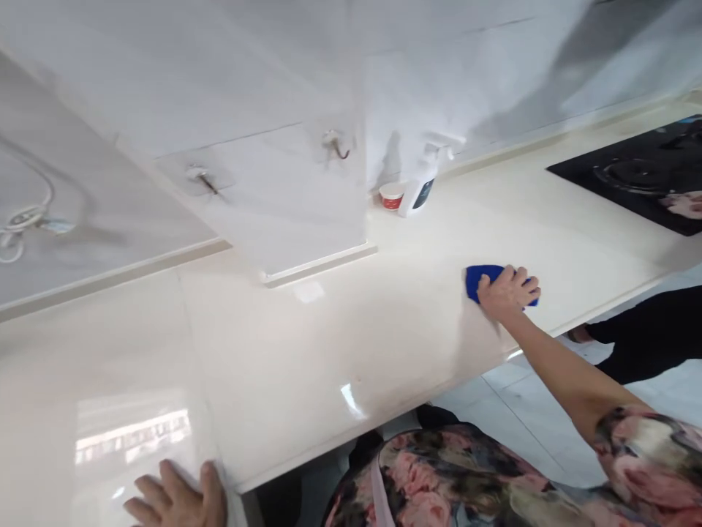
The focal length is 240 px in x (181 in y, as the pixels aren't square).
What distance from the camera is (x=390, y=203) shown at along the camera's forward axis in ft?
2.167

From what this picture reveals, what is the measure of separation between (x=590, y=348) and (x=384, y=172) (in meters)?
1.476

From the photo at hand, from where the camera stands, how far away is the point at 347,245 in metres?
0.559

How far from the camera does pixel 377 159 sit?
57.5 cm

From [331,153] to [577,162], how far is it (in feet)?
2.978

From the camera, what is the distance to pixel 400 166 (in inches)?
24.57

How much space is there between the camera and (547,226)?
64.5cm

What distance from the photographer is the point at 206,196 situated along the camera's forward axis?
0.281m

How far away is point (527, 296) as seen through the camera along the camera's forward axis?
0.494 meters

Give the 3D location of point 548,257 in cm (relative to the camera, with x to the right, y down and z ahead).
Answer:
(47.3, -1.8, 58.7)

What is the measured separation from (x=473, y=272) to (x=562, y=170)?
1.979 feet

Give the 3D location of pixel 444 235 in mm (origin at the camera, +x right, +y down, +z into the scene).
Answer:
(245, -98, 637)

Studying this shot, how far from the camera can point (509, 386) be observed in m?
1.109

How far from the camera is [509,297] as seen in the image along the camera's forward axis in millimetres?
468

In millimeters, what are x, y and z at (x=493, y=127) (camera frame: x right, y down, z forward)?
(380, -480, 647)
